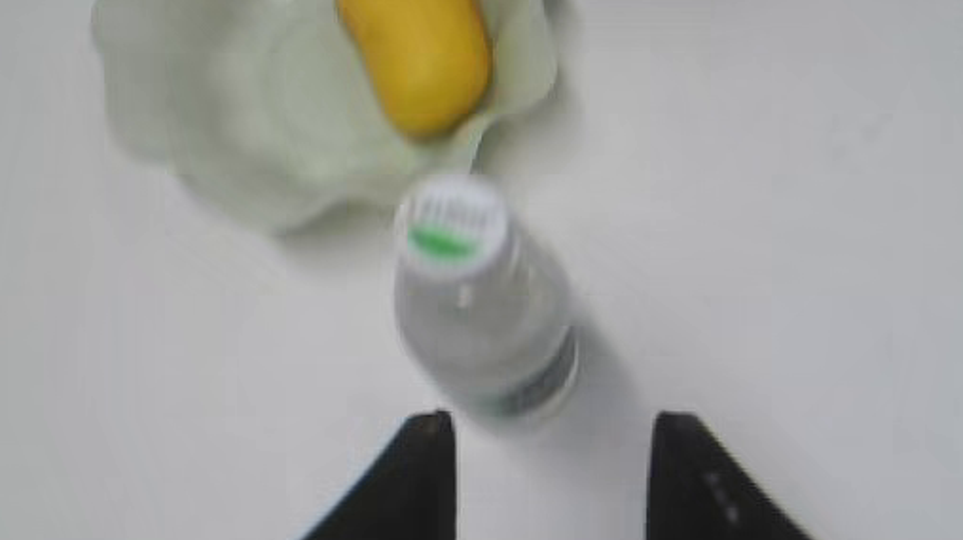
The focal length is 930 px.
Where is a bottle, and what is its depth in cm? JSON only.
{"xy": [480, 292], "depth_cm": 25.6}
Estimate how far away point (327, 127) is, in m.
0.45
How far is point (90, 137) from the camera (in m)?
0.46
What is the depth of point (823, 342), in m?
0.40
